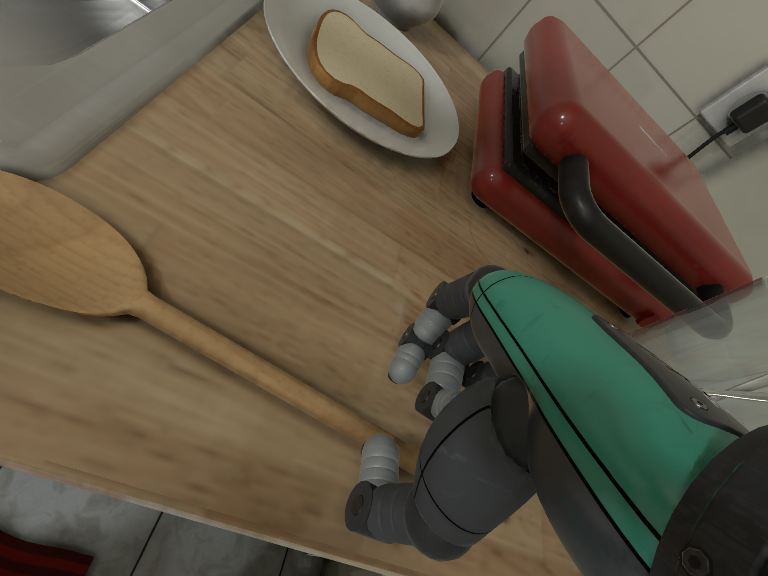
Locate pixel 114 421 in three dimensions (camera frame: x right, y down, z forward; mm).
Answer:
(-103, 51, 149)

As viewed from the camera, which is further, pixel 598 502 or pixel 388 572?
pixel 388 572

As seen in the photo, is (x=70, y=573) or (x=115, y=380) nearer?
(x=115, y=380)

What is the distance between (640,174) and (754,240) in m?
0.354

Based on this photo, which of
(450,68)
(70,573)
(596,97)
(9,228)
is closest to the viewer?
(9,228)

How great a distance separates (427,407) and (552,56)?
34.3 centimetres

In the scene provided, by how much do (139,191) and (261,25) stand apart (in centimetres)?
20.2

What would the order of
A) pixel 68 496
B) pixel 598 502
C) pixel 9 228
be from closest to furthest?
pixel 598 502, pixel 9 228, pixel 68 496

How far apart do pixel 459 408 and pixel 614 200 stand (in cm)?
30.7

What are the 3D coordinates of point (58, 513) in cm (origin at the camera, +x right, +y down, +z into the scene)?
(-64.4, 44.6, 76.8)

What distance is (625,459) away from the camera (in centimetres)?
6.7

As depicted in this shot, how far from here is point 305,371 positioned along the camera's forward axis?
0.203m

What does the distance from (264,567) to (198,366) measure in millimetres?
992

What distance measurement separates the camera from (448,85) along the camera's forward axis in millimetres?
470

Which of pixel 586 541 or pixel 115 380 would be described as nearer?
pixel 586 541

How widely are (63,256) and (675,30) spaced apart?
2.256 feet

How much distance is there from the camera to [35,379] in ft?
0.465

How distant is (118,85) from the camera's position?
0.690 feet

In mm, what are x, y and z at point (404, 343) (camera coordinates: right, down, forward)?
(10, 27, 190)

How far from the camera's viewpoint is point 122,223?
18.3 centimetres

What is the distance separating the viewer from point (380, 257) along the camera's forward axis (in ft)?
0.892

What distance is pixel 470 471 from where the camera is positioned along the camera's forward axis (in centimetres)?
9.4

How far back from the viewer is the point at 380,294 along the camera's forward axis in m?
0.256
